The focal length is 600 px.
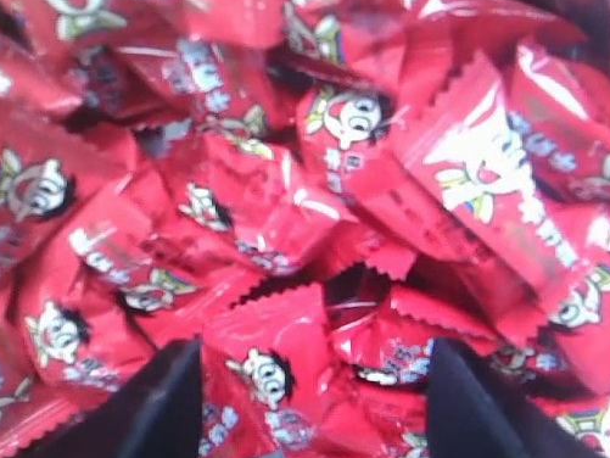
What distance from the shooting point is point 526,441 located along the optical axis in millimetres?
80

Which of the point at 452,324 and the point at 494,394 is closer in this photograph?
the point at 494,394

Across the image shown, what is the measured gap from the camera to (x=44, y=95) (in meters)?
0.10

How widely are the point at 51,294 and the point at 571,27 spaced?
0.344 ft

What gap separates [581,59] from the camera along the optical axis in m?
0.10

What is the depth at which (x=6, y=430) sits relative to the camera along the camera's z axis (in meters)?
0.13

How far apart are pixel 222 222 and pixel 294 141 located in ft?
0.07

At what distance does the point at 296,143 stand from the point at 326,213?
0.02m

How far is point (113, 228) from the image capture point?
114 mm

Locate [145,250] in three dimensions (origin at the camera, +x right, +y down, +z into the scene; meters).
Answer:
(-0.031, 0.004, 0.116)

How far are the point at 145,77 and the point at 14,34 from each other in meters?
0.02

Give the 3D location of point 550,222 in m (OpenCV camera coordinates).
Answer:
(0.039, -0.001, 0.095)

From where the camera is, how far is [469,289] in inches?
4.19

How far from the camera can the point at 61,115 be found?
0.10 metres

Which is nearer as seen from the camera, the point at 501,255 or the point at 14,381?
the point at 501,255

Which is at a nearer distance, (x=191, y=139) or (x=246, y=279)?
(x=191, y=139)

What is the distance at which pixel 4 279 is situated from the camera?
4.73 inches

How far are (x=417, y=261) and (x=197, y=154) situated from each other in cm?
4.4

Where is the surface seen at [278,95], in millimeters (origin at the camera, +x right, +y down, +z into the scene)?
(-5, -24, 108)

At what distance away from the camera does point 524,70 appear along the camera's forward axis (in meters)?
0.10

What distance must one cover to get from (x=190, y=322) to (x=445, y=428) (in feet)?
0.19
